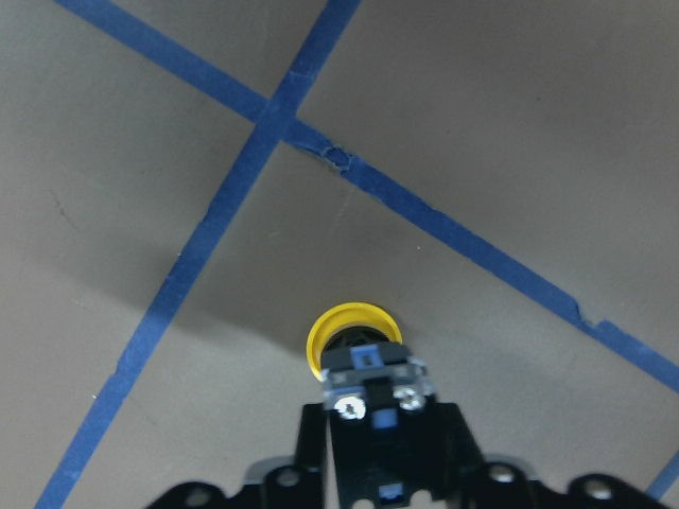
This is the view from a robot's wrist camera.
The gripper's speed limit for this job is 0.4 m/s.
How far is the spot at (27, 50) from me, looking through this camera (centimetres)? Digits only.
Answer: 17.1
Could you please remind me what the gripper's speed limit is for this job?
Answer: 0.4 m/s
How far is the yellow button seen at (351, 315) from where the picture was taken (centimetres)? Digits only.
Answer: 19.8
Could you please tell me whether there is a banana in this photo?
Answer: No, there is no banana in view.
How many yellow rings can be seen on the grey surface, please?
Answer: Just one
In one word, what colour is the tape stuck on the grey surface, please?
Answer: Blue
